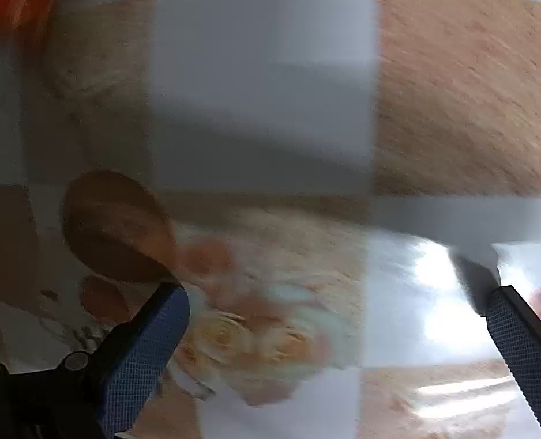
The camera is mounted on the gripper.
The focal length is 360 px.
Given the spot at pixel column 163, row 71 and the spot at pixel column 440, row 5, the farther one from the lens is the spot at pixel column 163, row 71.
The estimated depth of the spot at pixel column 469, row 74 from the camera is 0.097 m.
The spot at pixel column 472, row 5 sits 0.090 m from the camera.
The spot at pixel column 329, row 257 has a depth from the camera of 0.126 m.
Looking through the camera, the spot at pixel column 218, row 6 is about 0.107 m away.
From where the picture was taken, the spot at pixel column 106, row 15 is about 0.114 m away.
